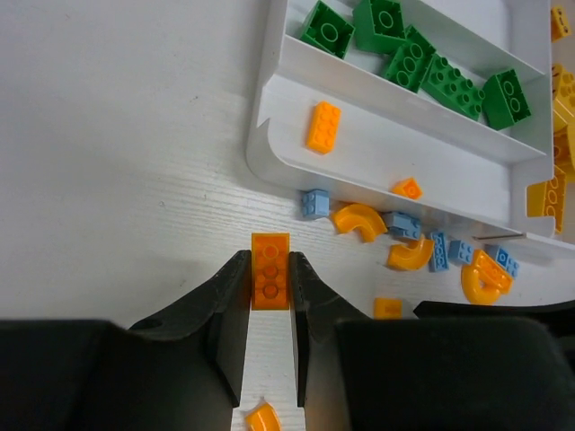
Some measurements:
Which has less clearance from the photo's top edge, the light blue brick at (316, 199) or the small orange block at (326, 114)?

the small orange block

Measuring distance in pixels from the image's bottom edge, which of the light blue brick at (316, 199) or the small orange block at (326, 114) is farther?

the small orange block

